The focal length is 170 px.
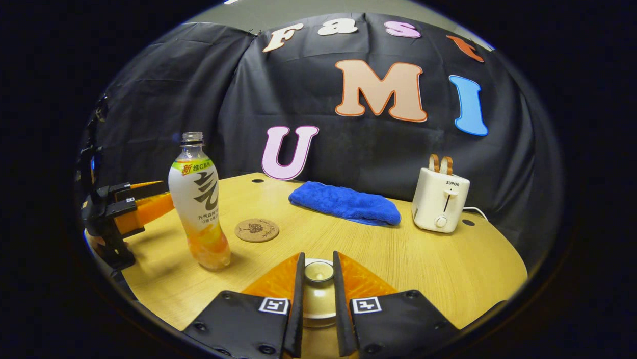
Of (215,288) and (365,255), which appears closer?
(215,288)

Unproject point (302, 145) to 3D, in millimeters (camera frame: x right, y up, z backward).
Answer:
(-74, 186, -756)

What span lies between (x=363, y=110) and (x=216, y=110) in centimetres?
103.7

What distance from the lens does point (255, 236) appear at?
27.5 cm

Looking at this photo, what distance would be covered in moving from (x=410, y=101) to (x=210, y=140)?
126.7 centimetres

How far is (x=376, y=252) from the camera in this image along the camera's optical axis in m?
0.26

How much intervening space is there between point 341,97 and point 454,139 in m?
0.52

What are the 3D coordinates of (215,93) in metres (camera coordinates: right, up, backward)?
(-0.756, 0.726, -0.847)

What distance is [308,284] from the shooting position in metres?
0.10

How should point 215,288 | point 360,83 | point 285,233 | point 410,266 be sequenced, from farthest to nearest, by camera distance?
point 360,83
point 285,233
point 410,266
point 215,288

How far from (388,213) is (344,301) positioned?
0.35 m

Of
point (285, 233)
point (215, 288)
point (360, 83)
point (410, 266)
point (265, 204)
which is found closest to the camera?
point (215, 288)

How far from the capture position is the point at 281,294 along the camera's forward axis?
0.07 metres

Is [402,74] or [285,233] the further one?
[402,74]

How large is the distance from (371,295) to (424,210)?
36.7 cm

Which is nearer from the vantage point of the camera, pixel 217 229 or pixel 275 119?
pixel 217 229

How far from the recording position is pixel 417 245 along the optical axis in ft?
0.91

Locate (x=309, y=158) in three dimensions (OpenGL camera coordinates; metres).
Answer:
(-0.043, 0.117, -0.774)

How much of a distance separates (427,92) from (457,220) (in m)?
0.56

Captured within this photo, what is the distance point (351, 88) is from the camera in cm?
60.1

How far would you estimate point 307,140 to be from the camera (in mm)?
743

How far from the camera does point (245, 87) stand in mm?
878

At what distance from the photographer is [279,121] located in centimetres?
80.1
